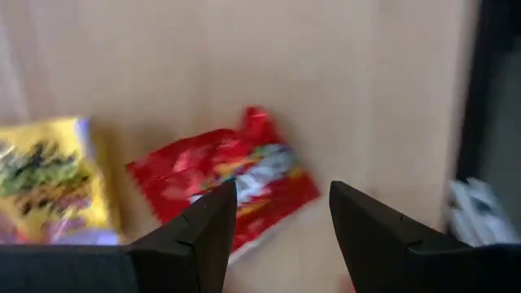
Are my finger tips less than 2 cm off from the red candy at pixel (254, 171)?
No
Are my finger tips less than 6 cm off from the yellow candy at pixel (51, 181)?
No
